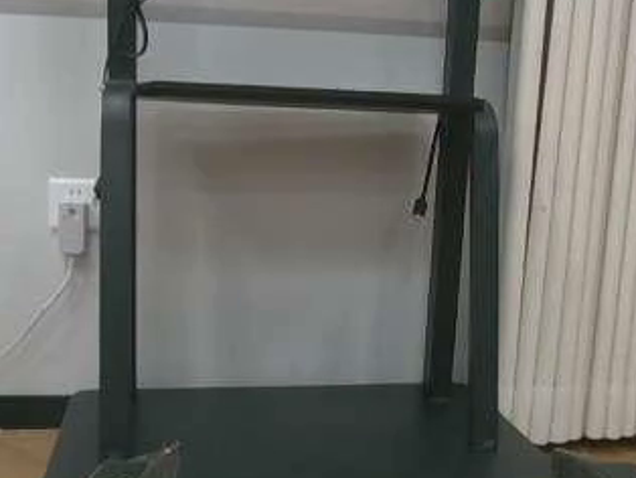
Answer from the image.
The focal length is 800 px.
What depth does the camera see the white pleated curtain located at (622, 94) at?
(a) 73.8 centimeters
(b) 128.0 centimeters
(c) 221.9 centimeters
b
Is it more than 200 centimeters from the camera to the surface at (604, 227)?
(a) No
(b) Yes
a
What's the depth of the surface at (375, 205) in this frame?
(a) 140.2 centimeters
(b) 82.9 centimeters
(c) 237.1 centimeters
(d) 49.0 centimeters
a
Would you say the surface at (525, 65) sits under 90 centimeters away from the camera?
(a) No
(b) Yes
a
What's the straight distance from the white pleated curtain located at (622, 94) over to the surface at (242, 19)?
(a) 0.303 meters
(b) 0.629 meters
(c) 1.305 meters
b
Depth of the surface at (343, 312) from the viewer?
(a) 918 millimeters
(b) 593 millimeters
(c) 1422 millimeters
c
